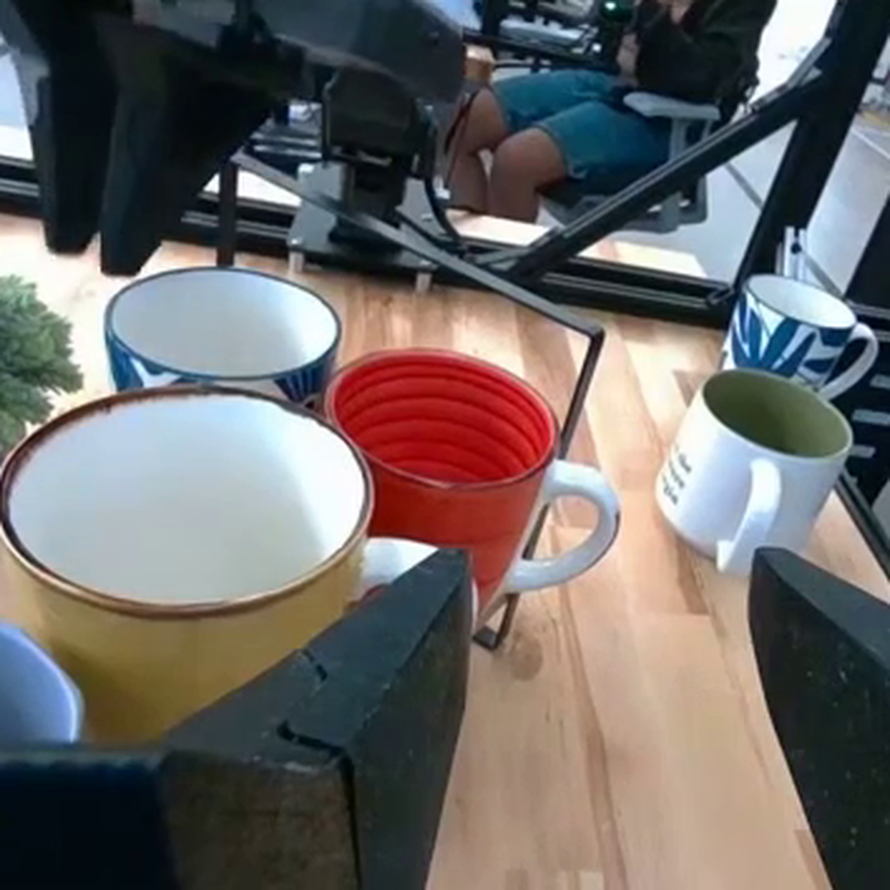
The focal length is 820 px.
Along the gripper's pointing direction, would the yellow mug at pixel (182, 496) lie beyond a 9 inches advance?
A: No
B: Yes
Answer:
A: No
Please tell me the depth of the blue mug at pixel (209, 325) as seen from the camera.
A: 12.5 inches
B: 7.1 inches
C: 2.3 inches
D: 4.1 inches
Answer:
A: 12.5 inches
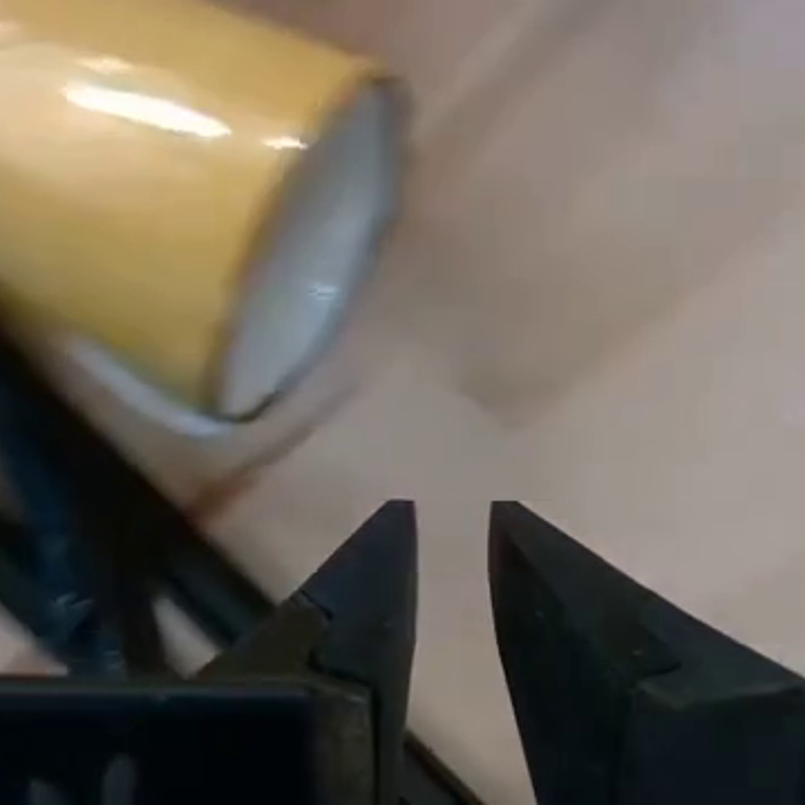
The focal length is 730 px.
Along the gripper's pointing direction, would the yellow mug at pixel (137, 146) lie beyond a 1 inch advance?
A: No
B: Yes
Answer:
B: Yes
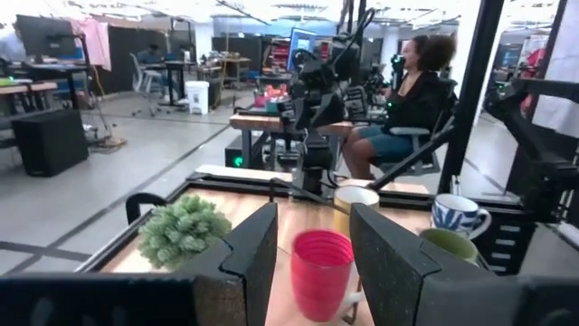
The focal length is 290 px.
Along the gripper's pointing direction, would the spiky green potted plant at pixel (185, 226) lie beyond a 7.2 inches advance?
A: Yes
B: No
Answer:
A: Yes
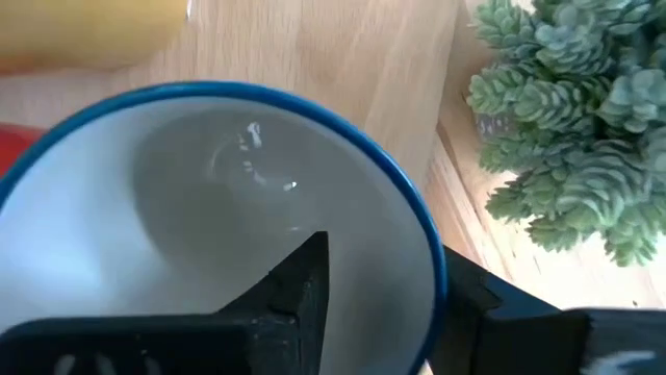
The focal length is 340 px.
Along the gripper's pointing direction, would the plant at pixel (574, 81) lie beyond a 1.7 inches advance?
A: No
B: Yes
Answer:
A: No
